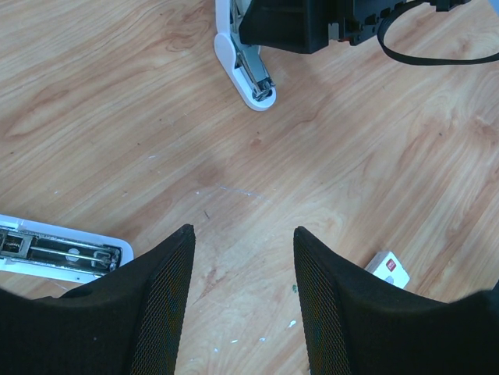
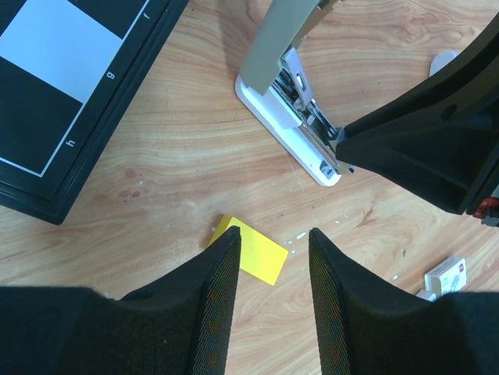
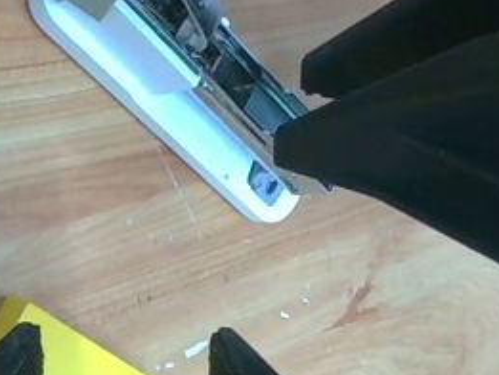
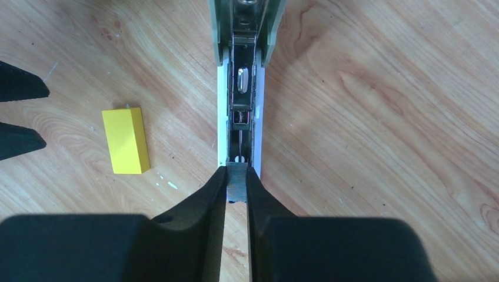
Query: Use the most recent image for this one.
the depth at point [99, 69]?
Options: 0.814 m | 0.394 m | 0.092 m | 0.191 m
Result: 0.191 m
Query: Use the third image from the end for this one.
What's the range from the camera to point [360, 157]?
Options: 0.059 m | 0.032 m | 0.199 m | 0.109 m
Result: 0.199 m
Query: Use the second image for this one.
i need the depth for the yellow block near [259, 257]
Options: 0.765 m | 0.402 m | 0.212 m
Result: 0.212 m
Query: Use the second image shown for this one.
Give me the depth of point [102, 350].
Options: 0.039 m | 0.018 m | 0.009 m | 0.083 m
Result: 0.039 m
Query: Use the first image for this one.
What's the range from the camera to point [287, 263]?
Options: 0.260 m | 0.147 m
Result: 0.260 m
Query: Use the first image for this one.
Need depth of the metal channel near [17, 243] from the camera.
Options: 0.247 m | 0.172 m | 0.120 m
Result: 0.172 m
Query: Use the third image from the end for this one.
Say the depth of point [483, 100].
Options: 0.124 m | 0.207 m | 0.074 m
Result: 0.124 m
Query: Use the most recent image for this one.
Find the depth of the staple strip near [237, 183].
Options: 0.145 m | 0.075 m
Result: 0.145 m
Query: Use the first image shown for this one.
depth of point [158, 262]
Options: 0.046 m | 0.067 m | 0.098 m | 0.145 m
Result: 0.098 m
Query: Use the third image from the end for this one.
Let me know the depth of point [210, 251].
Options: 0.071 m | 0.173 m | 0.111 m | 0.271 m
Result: 0.111 m
